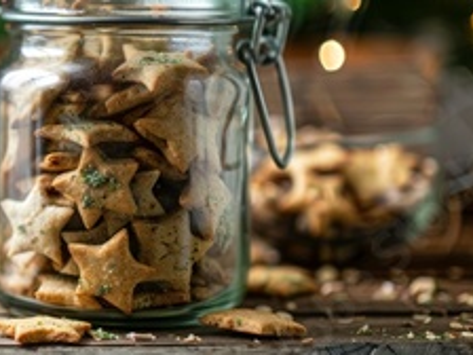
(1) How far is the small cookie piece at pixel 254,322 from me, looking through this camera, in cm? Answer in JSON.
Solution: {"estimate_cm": 86.0}
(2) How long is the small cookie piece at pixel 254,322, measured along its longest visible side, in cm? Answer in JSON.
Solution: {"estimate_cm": 4.6}
